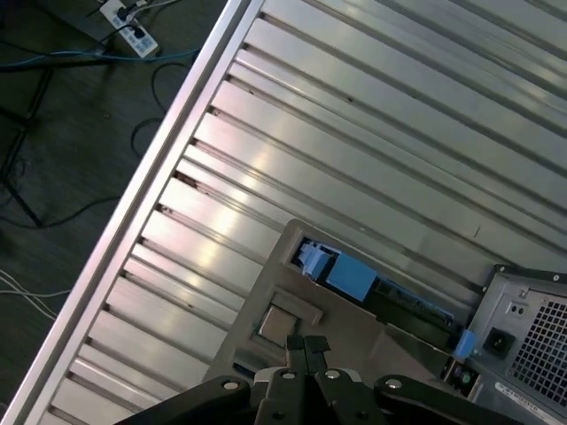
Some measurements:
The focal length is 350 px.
<question>Determine whether the point at column 93, row 241 is located at a distance greater than 72 cm from the camera.</question>
<answer>yep</answer>
<question>I'd like to know which is nearer the camera: the point at column 548, row 305 or the point at column 534, row 37.</question>
<answer>the point at column 548, row 305</answer>
<question>Please compare the point at column 326, row 260 and the point at column 143, row 376 and say which is nearer to the camera.</question>
<answer>the point at column 326, row 260</answer>
<question>Measure the straight-line distance from the point at column 526, row 265 to the point at column 143, row 376. No need to be exact.</question>
<answer>43 cm</answer>
<question>Guess how far the point at column 75, row 369 is from the lens. No need to be exact.</question>
<answer>37 cm</answer>
<question>Give the 3D distance separating the point at column 326, row 260 and the point at column 534, row 37. No need to be exact.</question>
<answer>39 cm</answer>
